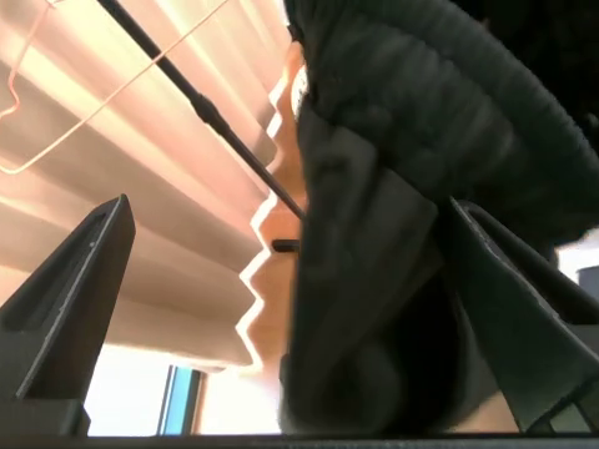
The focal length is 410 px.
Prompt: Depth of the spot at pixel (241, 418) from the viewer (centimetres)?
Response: ~133 cm.

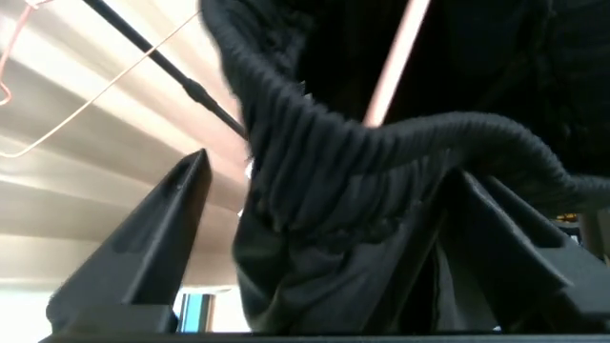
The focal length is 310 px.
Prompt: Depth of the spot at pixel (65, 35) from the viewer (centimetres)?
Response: ~60 cm.

